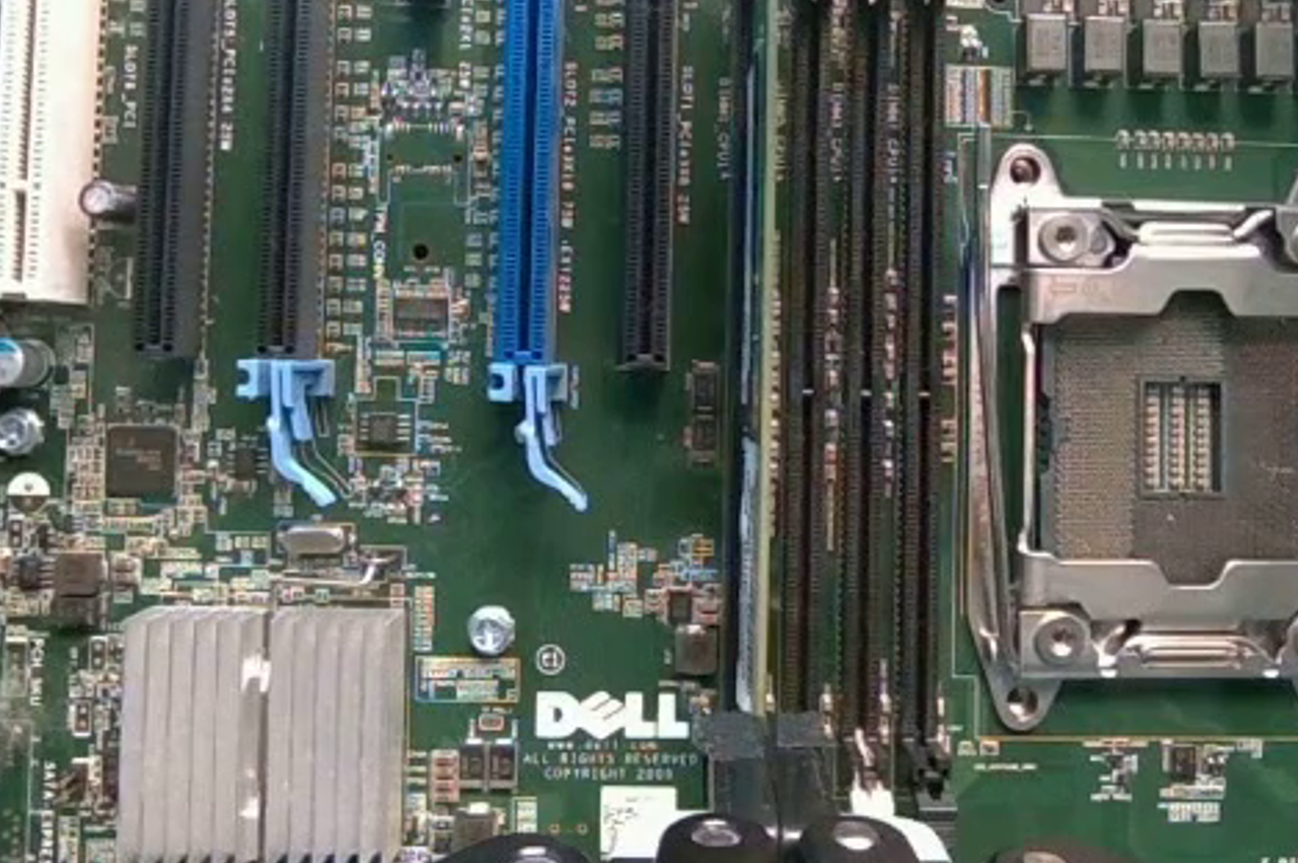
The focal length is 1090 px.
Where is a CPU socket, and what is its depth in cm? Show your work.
Pixel: (1177, 432)
Opposite edges: (1185, 203), (1185, 679)
Size in pixels = 679 − 203 = 476 px
Real size ≈ 8.4 cm
Depth = focal length × real size ÷ size in pixels = 1090 × 8.4 ÷ 476 = 19.2 cm
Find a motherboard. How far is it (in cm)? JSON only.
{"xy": [599, 225], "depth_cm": 19.4}
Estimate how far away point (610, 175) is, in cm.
19.5
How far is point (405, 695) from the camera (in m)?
0.188
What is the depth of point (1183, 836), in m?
0.193
